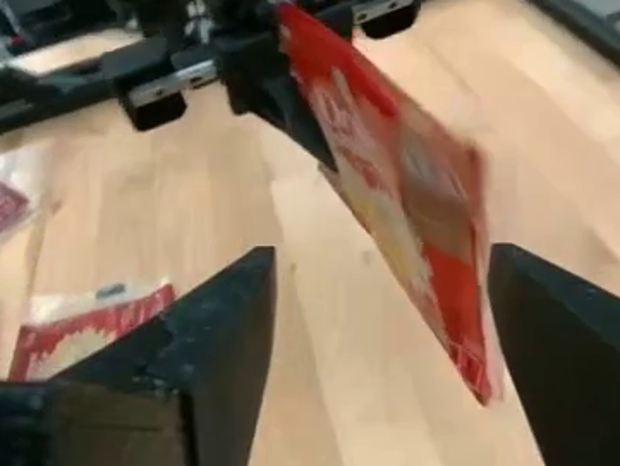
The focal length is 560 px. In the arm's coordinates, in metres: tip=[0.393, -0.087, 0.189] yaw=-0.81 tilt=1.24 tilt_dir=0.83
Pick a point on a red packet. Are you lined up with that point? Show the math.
Red packet: pixel (411, 179)
Going straight down, the gripper lands: below the image
Gap right in the image ≈ 0.008 m
Gap up in the image ≈ 0.060 m
Image right, in the arm's axes = (cos(yaw), sin(yaw)) = (cos(-0.81), sin(-0.81)) = (0.689, -0.724)
Image up, in the arm's axes = (-sin(yaw), cos(yaw)) = (0.724, 0.689)
Move = gap right * image right + gap up * image up = 0.008 * (0.689, -0.724) + 0.060 * (0.724, 0.689) = (0.049, 0.036) m
Target = tip + move = (0.393, -0.087) + (0.049, 0.036) = (0.442, -0.051) m
Distance to move = sqrt(0.049^2 + 0.036^2) = 0.061 m
Lined up (within 0.02 m)? 0.061 >= 0.02, so no
